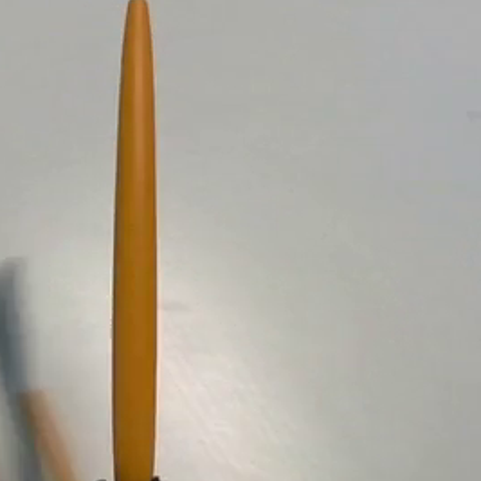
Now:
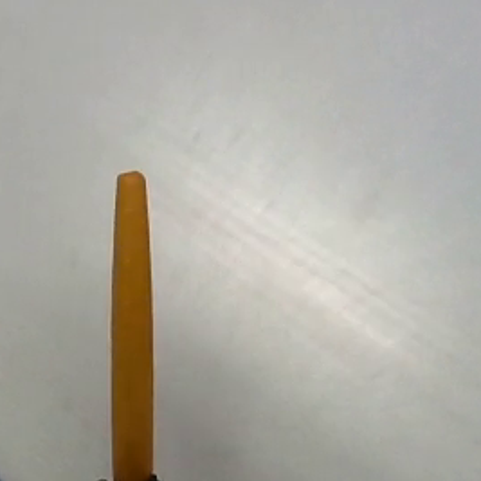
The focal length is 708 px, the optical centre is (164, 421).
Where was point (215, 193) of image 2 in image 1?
[300, 298]
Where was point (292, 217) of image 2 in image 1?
[350, 338]
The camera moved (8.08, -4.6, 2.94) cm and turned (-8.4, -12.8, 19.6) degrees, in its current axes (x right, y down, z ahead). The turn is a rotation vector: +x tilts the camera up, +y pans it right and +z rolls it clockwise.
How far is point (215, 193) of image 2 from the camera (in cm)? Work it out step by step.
In image 1: (300, 298)
Lens distortion: small
Without the rotation = (300, 298) rotated by (8.4, 12.8, -19.6) degrees = (406, 105)
Parallax in x = 406 - 215 = 191 px
Pixels from centre = 406 - 164 = 242 px
Depth = (focal length * move right - pixels from centre * move ahead) / parallax = (708 * 8.08 - 242 * 2.94) / 191 = (5720.64 - 711.48) / 191 = 5009.16 / 191 = 26.2 cm
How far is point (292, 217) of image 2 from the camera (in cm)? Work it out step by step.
In image 1: (350, 338)
Lens distortion: small
Without the rotation = (350, 338) rotated by (8.4, 12.8, -19.6) degrees = (476, 125)
Parallax in x = 476 - 292 = 184 px
Pixels from centre = 476 - 164 = 312 px
Depth = (focal length * move right - pixels from centre * move ahead) / parallax = (708 * 8.08 - 312 * 2.94) / 184 = (5720.64 - 917.28) / 184 = 4803.36 / 184 = 26.1 cm
